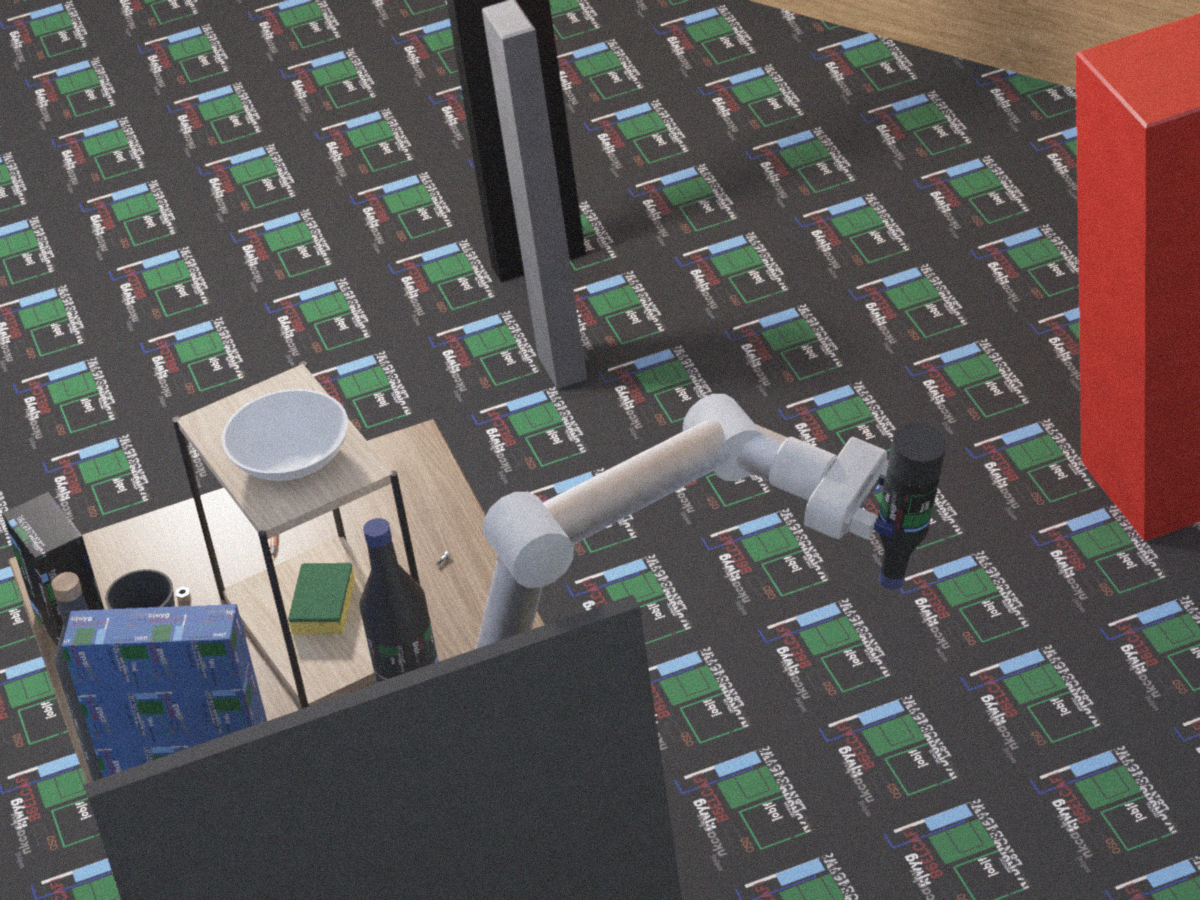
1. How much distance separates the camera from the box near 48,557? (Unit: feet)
12.2 ft
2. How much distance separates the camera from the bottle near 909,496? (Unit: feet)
11.6 ft
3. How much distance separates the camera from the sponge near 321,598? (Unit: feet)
12.5 ft
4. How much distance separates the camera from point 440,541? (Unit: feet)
12.9 ft
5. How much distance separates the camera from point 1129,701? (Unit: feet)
15.6 ft
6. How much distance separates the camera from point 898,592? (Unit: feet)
16.4 ft
